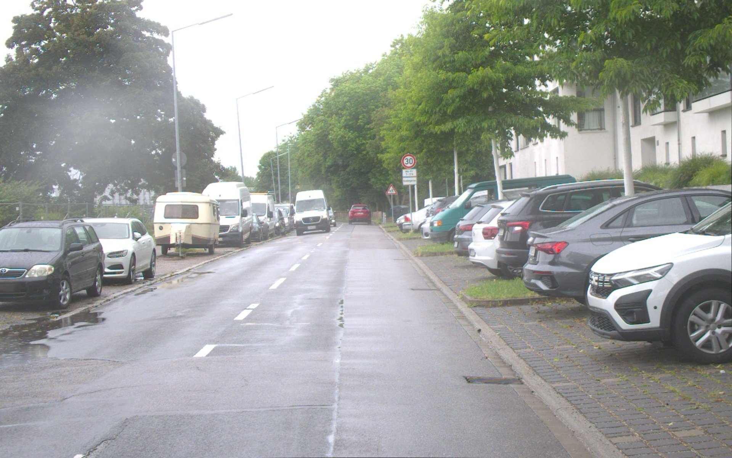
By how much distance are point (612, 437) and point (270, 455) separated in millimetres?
2301

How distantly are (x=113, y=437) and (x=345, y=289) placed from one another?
16.0 meters

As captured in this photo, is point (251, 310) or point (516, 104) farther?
point (516, 104)

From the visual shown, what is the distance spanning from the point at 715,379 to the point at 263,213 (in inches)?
2015

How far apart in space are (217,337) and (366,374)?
180 inches

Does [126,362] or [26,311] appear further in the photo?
[26,311]

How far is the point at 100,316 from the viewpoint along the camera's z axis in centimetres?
2228

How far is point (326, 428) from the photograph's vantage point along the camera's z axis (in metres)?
9.19

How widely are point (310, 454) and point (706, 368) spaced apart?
13.7ft

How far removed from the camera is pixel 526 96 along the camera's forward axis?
35623 millimetres

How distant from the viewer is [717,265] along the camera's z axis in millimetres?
10884

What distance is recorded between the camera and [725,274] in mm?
10843

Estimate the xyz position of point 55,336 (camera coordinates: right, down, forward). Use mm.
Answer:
(-5133, 1847, 21753)

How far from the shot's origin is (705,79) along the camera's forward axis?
17.9 metres

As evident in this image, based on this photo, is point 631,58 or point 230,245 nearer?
point 631,58

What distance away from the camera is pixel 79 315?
2228 centimetres

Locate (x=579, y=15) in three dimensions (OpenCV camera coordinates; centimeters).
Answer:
(296, -284, 1789)

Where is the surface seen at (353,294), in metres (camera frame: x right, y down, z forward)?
(-0.18, 1.25, 23.64)

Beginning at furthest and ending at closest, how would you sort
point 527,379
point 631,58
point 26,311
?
point 26,311, point 631,58, point 527,379

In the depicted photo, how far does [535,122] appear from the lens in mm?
36545

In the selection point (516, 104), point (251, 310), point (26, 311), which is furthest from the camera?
point (516, 104)

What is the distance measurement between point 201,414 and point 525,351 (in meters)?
5.21

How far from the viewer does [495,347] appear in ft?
48.6
